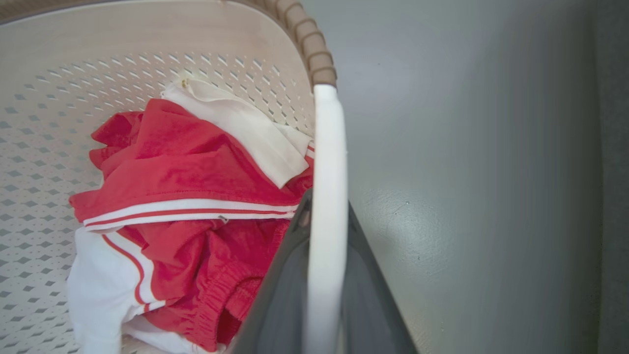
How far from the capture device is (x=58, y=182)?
0.205 metres

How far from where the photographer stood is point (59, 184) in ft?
0.673
